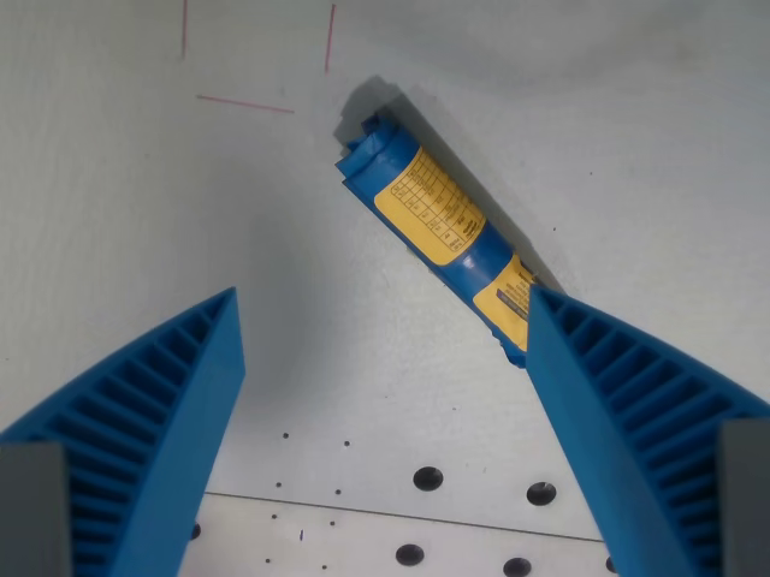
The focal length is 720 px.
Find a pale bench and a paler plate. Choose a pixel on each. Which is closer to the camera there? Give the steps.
Pale bench: at (157, 204), depth ≈ 35.6 cm
Paler plate: at (360, 540), depth ≈ 44.7 cm
Comparison: 35.6 < 44.7
Closer to the camera: pale bench
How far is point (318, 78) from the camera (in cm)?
33.4
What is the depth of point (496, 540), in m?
0.45
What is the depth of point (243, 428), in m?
0.41
